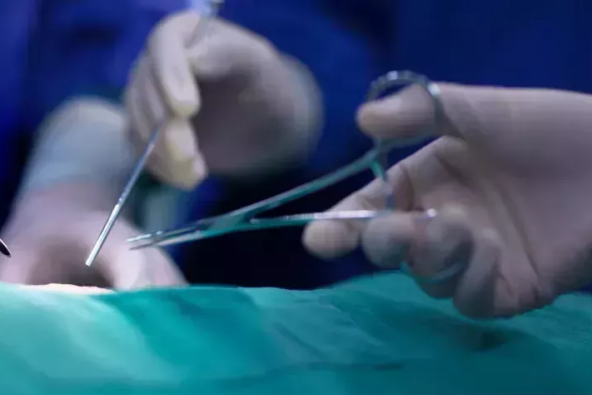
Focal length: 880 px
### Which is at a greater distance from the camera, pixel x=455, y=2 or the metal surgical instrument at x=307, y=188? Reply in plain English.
Probably pixel x=455, y=2.

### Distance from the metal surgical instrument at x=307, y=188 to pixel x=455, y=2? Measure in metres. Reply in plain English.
0.173 m or so.

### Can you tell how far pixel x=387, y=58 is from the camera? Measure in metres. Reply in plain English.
I'd estimate 0.550 m.

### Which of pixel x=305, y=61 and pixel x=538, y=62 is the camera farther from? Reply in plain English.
The more distant is pixel x=305, y=61.

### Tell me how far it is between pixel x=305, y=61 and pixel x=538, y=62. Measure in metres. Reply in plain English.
That's roughly 0.178 m.

